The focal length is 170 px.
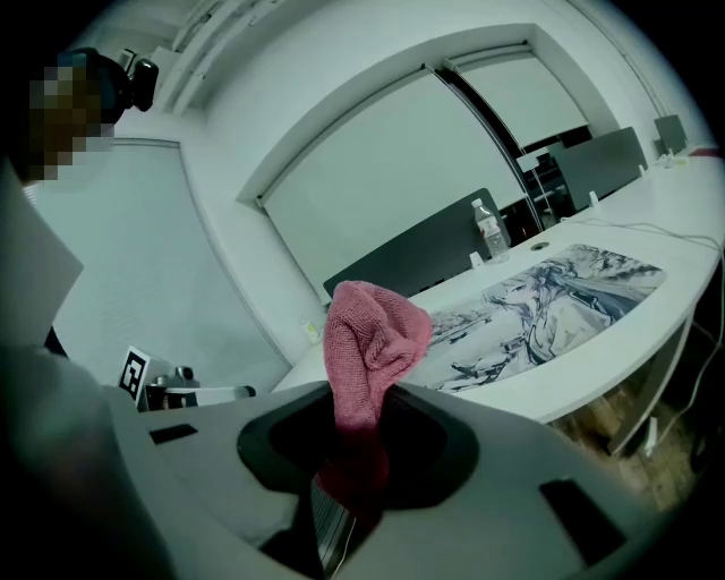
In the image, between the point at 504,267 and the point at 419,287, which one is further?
the point at 419,287

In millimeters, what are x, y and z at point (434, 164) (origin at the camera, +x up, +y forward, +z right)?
(600, 666, 344)

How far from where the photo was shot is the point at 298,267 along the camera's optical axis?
1.09 metres

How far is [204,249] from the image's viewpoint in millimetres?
623

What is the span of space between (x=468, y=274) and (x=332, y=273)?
709 millimetres

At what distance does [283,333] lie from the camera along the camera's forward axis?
0.80 m

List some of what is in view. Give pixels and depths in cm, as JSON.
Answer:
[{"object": "pink cloth", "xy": [369, 337], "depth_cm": 9.2}]

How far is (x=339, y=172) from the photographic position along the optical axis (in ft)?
2.63

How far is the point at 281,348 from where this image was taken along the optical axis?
756mm

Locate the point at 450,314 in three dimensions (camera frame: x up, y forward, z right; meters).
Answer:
(-0.060, 0.428, 0.238)

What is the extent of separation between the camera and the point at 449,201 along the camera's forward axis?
70.2cm

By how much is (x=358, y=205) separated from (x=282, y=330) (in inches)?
29.23

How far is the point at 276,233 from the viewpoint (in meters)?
1.04

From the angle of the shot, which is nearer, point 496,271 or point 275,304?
point 496,271

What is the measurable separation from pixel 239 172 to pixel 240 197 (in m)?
0.16

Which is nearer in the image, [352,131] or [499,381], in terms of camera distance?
[499,381]

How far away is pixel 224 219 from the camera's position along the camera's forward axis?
743 mm
